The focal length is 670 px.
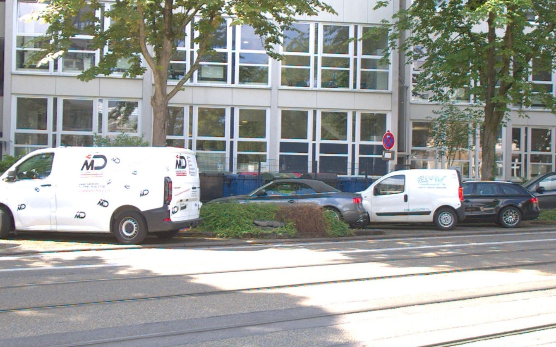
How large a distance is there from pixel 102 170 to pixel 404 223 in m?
10.7

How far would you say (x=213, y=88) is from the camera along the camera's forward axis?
29.1 meters

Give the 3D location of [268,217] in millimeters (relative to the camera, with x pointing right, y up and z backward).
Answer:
(-224, -1013, -15946)

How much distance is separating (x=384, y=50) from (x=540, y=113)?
14828 mm

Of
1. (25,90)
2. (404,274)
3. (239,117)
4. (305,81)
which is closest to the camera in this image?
(404,274)

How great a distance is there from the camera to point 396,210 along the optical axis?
19.6 meters

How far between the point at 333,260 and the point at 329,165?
14.5 metres

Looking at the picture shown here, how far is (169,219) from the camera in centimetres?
1320

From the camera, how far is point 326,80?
34.4 m

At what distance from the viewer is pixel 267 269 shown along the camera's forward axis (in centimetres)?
949

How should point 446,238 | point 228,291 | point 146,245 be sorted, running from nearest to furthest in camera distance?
point 228,291
point 146,245
point 446,238

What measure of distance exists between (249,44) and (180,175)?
2067 cm

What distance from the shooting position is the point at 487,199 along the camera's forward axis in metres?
21.3

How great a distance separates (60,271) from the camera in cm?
900

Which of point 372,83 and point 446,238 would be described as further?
point 372,83

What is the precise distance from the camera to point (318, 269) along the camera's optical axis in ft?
31.5

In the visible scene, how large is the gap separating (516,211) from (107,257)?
14.6 meters

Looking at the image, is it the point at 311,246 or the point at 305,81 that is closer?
the point at 311,246

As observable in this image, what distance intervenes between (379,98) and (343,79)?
1811 mm

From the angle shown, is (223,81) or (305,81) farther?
(305,81)

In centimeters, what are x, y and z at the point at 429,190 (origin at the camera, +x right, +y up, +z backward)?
(435, -47, -1943)

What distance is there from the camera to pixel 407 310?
7.04 m

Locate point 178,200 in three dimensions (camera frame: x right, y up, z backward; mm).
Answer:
(-2025, -532, -13472)
